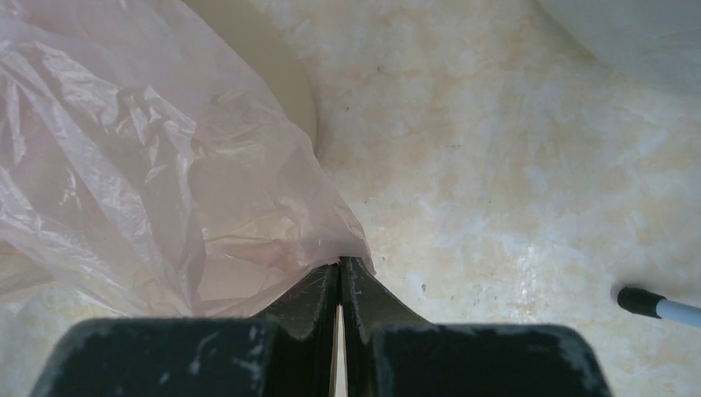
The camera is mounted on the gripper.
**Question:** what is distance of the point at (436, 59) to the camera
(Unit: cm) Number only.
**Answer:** 32.3

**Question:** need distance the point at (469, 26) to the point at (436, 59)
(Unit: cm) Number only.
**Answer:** 3.9

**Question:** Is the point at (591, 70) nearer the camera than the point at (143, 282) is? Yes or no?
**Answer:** No

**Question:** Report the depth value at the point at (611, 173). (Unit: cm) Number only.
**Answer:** 28.6

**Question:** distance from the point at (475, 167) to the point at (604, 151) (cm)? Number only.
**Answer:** 10.1

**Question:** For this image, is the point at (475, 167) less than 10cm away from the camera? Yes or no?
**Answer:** No

